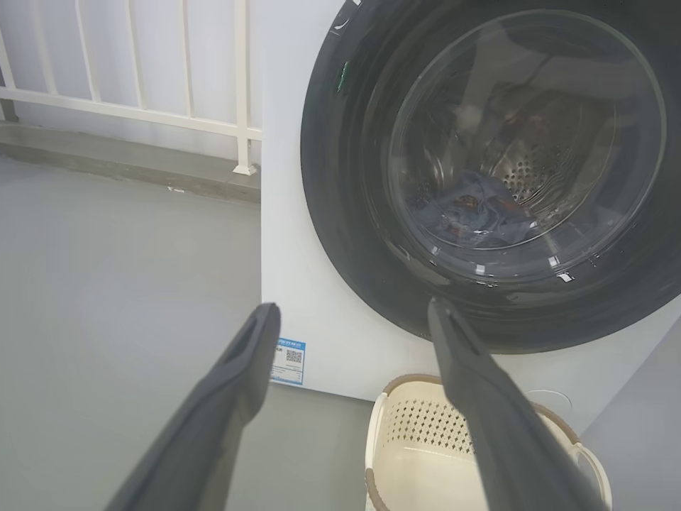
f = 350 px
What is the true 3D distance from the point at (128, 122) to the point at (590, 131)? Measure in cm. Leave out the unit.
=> 153.9
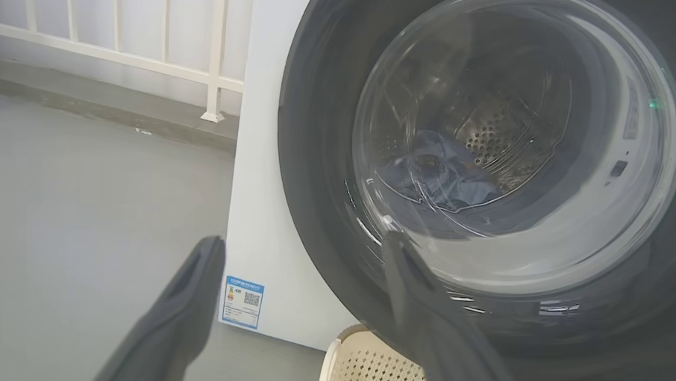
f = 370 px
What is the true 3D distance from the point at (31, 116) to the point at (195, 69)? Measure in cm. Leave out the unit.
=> 63.4
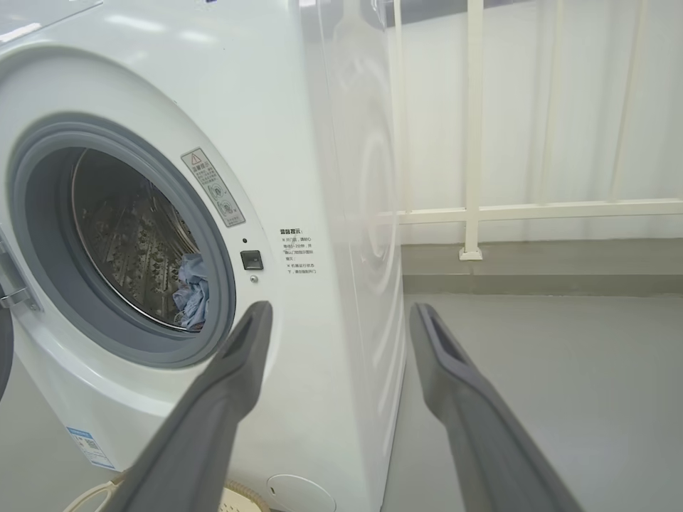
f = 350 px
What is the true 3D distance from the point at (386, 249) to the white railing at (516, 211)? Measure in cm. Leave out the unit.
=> 76.5
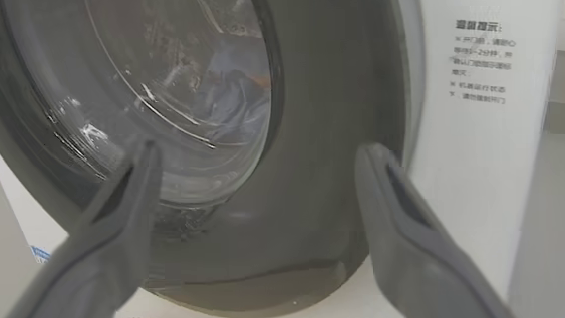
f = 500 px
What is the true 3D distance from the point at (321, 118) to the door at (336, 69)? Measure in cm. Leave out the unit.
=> 3.6
